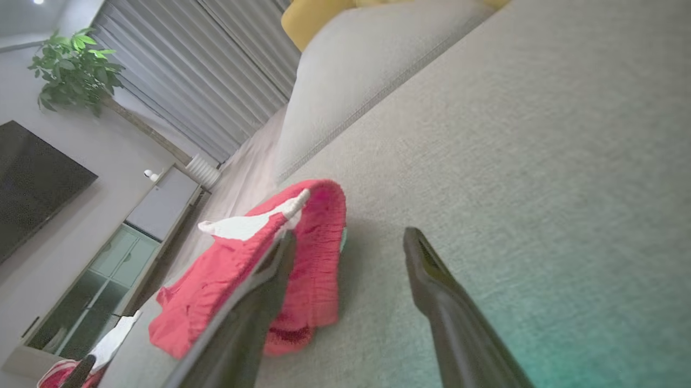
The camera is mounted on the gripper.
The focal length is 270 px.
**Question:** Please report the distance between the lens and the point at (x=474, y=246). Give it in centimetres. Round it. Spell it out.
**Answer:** thirteen centimetres

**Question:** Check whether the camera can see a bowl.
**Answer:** no

